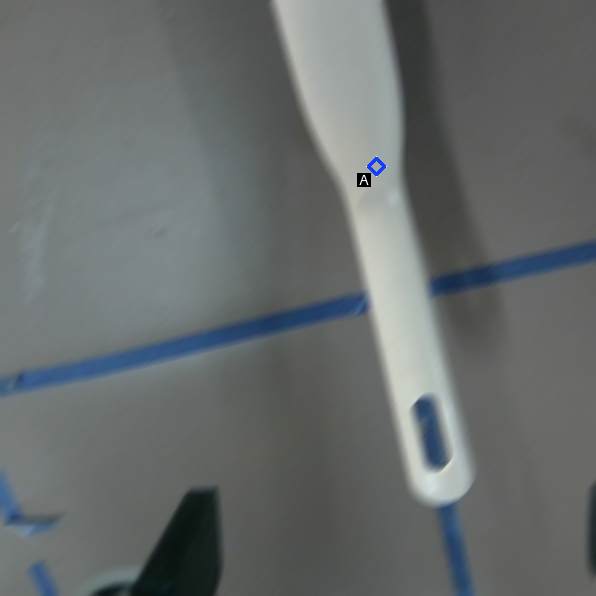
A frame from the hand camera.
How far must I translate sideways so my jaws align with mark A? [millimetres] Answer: 4 millimetres left, more or less.
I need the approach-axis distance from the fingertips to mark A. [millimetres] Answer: Around 75 millimetres to go.
